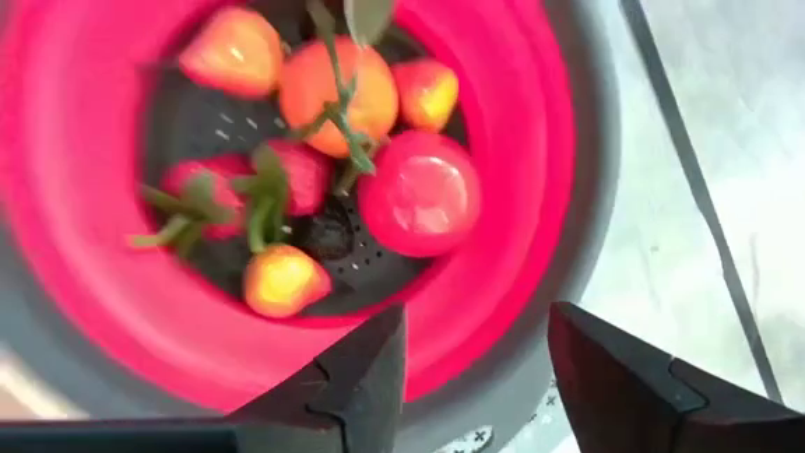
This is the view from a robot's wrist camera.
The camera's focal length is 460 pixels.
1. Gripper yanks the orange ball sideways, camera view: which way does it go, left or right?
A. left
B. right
B
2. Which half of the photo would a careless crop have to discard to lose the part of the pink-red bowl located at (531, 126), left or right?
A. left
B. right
B
